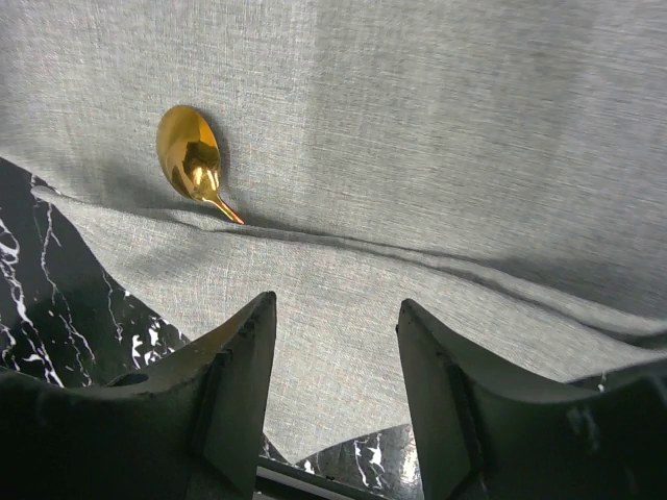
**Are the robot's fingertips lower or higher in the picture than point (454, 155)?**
lower

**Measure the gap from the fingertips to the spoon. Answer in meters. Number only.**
0.107

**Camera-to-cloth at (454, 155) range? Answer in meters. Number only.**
0.171

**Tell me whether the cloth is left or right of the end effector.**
right

